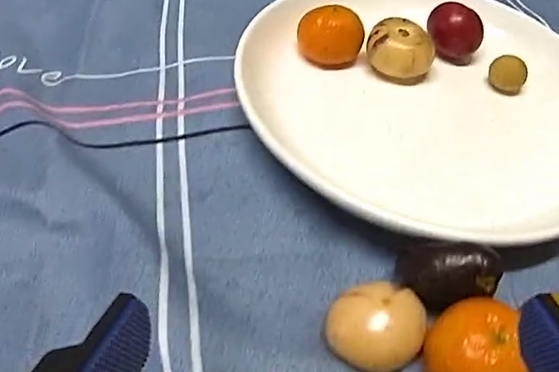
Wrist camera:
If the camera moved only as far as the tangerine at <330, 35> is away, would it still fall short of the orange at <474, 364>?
No.
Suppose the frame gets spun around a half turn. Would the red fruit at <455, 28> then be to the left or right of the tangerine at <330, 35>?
Left.
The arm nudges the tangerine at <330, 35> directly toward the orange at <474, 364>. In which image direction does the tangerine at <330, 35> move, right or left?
Right.
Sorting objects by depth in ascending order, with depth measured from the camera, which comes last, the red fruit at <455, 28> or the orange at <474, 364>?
The red fruit.
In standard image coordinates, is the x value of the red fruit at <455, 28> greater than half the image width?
Yes.
